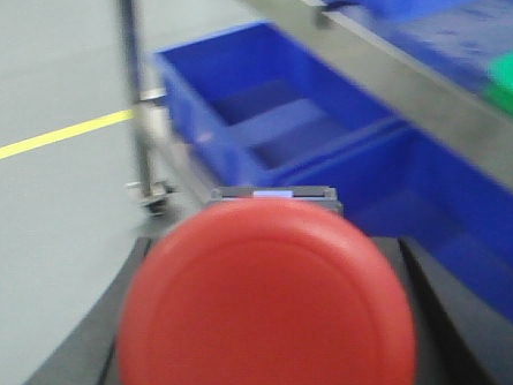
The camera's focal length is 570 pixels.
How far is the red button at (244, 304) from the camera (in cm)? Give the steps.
Actual span ≈ 4.0 cm
Endpoints: (125, 304), (408, 304)
Span in pixels = 408 - 125 = 283 px
Distance = focal length · actual span / span in pixels = 570 · 4.0 / 283 = 8.1 cm
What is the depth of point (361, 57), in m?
0.566
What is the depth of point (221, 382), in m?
0.076
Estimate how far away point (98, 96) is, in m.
2.090
